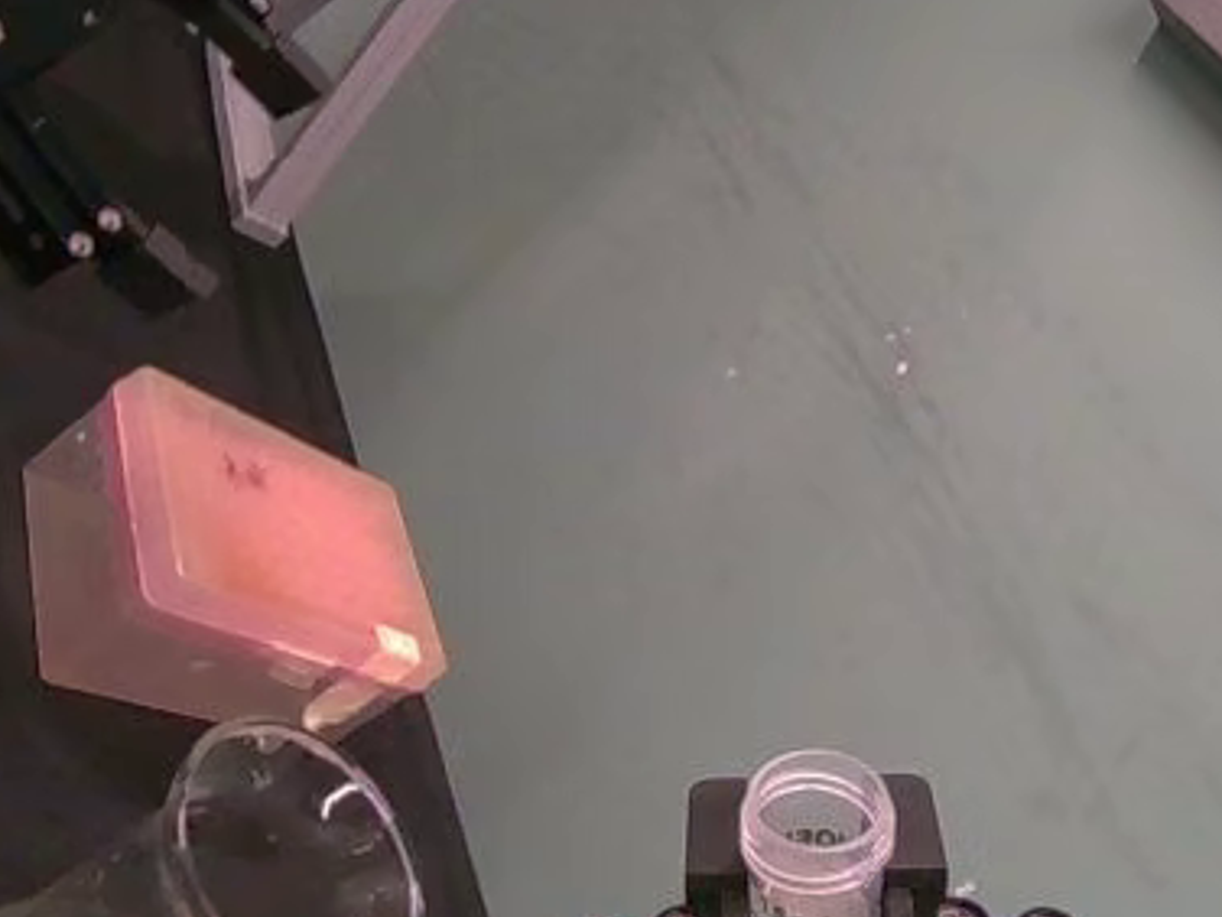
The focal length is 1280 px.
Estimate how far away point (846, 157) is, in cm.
97.3
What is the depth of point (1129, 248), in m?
0.840
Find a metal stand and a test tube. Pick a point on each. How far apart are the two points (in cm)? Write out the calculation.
Metal stand: at (277, 164), depth ≈ 61.1 cm
Test tube: at (817, 808), depth ≈ 15.0 cm
Offset across the image ≈ 27.9 cm
Depth offset = 61.1 - 15.0 = 46.1 cm
Total distance = sqrt(offset across the image^2 + depth offset^2) = sqrt(27.9^2 + 46.1^2) = 53.9 cm
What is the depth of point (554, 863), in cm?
85.8
